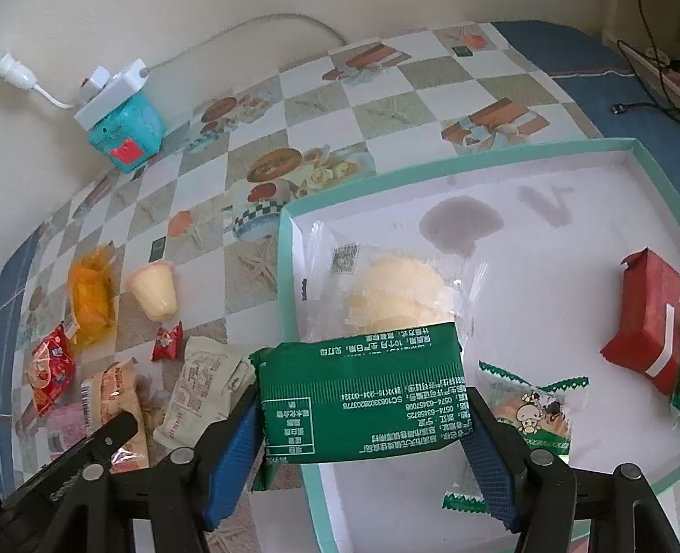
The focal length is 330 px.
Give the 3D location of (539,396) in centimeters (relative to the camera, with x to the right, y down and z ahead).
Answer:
(9.5, 5.6, 13.0)

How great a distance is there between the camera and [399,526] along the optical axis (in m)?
0.138

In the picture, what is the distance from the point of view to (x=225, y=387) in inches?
7.26

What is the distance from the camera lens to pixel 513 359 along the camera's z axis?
0.162m

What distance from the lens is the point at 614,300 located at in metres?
0.156

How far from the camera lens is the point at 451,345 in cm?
10.2

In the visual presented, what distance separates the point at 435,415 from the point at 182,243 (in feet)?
0.856

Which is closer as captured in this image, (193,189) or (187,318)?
(187,318)

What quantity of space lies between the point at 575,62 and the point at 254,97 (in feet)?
1.319

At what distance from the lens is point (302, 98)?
326mm

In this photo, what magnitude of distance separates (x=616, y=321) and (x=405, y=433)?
164mm

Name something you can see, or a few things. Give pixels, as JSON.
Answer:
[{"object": "clear bag", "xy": [390, 289]}]

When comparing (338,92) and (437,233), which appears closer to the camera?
(437,233)

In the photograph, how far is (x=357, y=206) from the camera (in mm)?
223

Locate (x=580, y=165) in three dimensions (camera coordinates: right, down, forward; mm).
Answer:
(184, -92, 198)

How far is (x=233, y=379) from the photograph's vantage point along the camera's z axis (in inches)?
7.43

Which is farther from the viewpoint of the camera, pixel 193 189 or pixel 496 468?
pixel 193 189

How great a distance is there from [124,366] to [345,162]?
234 millimetres
